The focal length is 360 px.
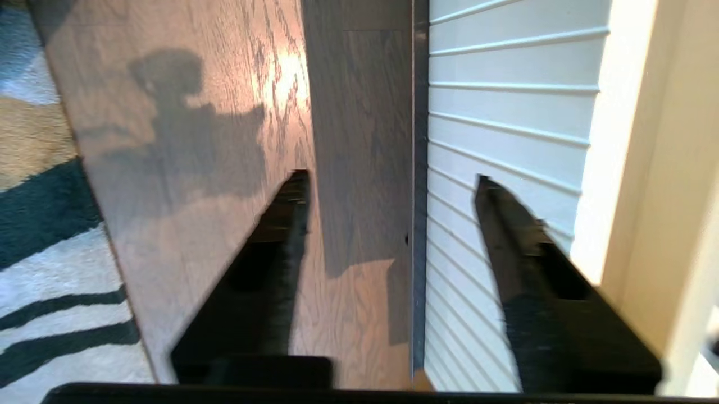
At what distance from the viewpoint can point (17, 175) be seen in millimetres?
455

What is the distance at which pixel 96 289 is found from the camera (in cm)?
52.2

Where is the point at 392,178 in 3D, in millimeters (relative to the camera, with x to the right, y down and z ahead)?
(53, -42, 600)

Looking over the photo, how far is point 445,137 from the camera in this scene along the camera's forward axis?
466 mm

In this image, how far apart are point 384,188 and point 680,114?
0.431m

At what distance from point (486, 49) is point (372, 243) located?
365 mm

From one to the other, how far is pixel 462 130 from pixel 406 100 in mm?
170

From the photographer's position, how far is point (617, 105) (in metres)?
0.227

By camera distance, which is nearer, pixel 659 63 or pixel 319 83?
pixel 659 63

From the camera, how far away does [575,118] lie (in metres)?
0.260

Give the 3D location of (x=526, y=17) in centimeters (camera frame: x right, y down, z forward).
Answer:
(13.7, -15.4, 29.7)

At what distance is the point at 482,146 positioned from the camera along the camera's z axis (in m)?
0.385

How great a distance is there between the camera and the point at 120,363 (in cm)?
56.4

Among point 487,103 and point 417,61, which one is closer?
point 487,103

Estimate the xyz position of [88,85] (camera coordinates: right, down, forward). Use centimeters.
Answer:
(-34.2, -14.9, 45.1)

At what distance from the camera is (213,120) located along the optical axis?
1.656 feet

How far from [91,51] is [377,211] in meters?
0.446

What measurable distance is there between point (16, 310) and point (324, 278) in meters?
0.432

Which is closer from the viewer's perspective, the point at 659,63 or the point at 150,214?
the point at 659,63

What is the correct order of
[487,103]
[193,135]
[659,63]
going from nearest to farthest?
[659,63] < [487,103] < [193,135]

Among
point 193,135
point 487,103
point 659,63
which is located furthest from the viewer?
point 193,135

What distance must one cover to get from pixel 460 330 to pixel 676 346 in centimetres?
29.9

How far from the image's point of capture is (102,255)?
51.2 cm
